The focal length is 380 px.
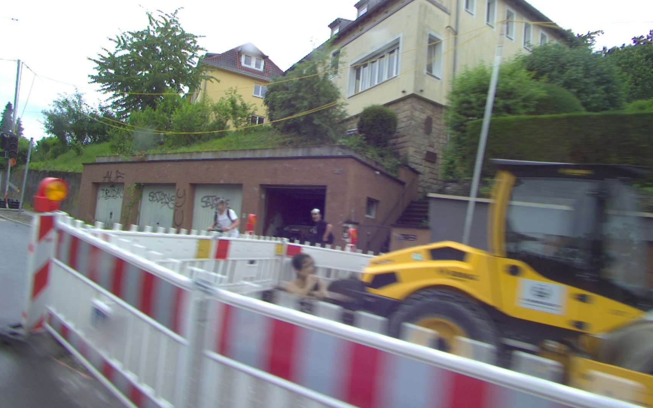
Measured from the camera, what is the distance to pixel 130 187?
1403cm

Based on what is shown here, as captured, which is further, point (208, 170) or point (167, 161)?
point (167, 161)

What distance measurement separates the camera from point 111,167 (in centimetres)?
1468

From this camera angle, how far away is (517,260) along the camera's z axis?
165 inches

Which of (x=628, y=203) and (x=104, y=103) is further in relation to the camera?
(x=104, y=103)

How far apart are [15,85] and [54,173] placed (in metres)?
3.86

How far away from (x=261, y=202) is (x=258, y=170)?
903mm

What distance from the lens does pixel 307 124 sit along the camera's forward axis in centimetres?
1267

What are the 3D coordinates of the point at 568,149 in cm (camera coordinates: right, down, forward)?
(515, -112, 804)

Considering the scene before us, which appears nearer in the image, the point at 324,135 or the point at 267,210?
the point at 267,210

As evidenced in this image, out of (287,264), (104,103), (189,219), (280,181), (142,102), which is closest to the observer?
(287,264)

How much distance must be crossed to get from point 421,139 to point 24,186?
20365 mm

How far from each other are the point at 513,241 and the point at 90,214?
1608 cm

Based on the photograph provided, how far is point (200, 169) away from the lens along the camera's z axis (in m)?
12.3

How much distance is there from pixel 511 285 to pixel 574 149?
17.5ft

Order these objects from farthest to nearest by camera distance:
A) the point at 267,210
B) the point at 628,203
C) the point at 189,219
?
the point at 189,219 > the point at 267,210 > the point at 628,203

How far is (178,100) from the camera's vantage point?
18190 mm

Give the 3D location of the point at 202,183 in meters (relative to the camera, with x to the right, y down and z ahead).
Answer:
(-4.11, -0.64, 12.41)

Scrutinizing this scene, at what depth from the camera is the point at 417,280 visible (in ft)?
15.0

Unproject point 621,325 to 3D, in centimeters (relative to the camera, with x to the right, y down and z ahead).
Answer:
(294, 117, 374)

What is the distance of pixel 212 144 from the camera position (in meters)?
14.8

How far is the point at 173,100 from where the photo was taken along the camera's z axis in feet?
60.1

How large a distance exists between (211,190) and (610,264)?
1093 centimetres
